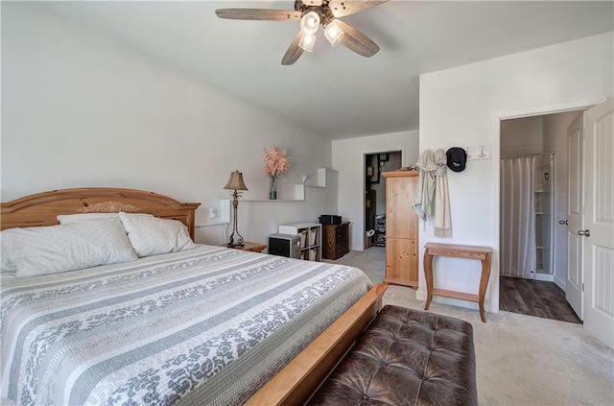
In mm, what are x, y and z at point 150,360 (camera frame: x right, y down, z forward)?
(-440, 441, 714)

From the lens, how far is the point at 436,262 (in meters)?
2.98

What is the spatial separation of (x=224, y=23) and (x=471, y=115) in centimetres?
261

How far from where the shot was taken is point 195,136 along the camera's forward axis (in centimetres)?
302

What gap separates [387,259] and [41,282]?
350 cm

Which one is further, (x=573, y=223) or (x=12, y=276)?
(x=573, y=223)

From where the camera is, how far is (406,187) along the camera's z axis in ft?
11.8

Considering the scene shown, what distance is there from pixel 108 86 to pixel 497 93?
3797mm

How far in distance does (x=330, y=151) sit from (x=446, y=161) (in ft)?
11.5

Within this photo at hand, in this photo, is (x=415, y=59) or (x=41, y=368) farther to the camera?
(x=415, y=59)

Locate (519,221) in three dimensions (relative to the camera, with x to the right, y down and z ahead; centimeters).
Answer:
(318, 27, 382)

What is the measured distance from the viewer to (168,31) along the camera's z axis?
220cm

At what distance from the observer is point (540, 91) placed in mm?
2490

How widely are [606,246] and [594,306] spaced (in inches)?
22.1

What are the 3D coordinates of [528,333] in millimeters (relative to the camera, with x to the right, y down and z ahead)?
(1941, 1145, 2236)

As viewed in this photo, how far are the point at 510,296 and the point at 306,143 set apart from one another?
3.97m

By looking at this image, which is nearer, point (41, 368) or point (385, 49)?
point (41, 368)

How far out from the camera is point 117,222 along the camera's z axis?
198 centimetres

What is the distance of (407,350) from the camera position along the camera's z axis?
1.19 metres

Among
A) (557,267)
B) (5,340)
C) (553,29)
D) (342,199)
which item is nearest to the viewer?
(5,340)

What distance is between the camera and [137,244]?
199 centimetres

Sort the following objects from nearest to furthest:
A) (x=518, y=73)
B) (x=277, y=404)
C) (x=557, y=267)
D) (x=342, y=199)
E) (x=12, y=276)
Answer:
(x=277, y=404), (x=12, y=276), (x=518, y=73), (x=557, y=267), (x=342, y=199)

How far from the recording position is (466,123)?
2.79m
